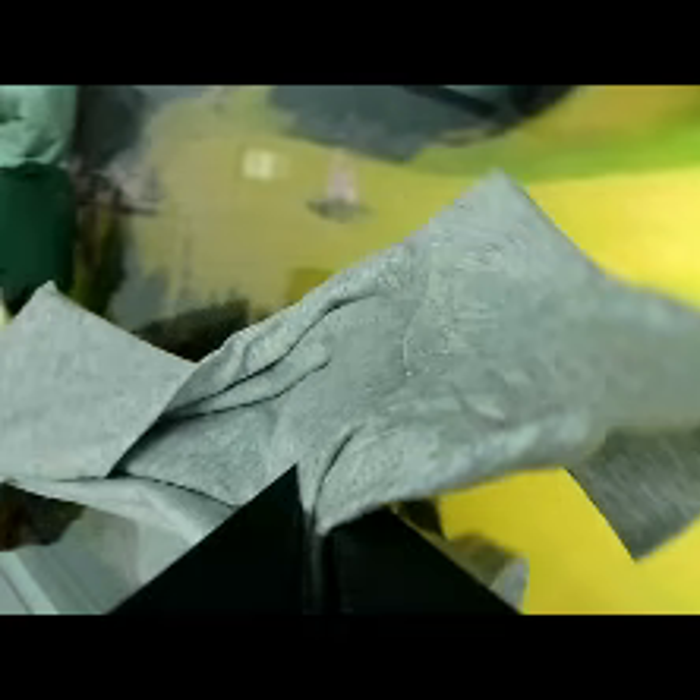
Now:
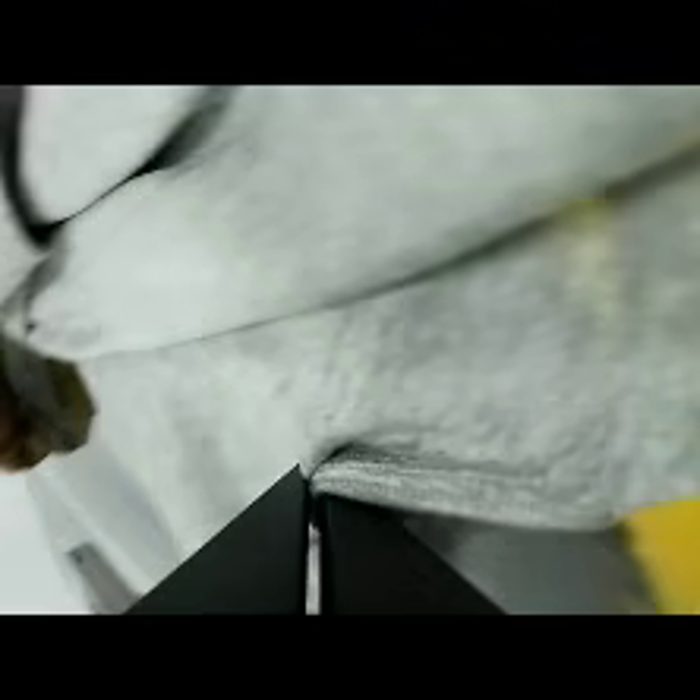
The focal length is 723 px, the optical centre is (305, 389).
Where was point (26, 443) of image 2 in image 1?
[20, 529]
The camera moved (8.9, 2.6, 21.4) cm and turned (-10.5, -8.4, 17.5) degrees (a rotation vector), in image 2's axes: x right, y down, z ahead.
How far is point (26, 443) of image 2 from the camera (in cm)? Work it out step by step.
Same point in image 1: (20, 529)
Lens distortion: small
With the camera's turn undone = (20, 529) rotated by (10.5, 8.4, -17.5) degrees = (172, 452)
Shift in x = 172 - 26 = 146 px
Pixels from centre = 172 - 305 = -133 px
Depth = (focal length × move right - pixels from centre × move ahead) / shift = (723 × 8.9 - (-133) × 21.4) / 146 = (6434.7 - (-2846.2)) / 146 = 9280.9 / 146 = 63.6 cm
